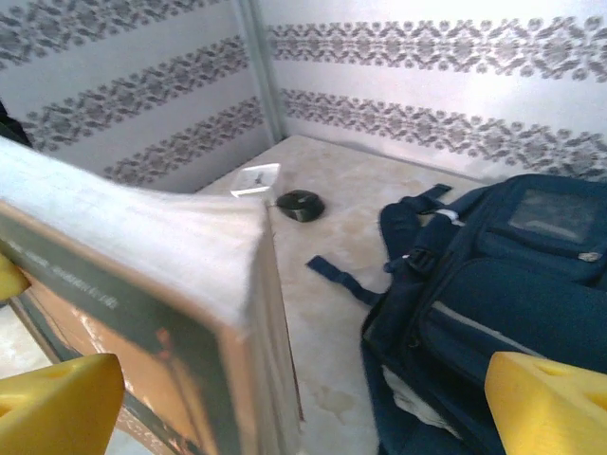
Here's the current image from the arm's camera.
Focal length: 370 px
Can you see the black mouse? Answer yes or no.
Answer:
Yes
